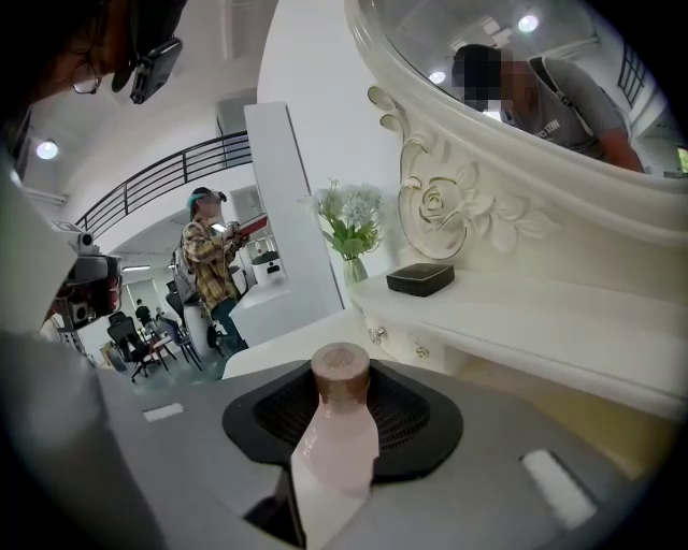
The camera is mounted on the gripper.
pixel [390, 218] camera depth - 281 millimeters
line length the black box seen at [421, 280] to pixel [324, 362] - 132 millimeters
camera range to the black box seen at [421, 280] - 167 millimeters
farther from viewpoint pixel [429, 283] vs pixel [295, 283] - Pixel [295, 283]
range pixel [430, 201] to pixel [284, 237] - 783 millimeters
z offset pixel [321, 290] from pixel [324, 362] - 858 millimeters
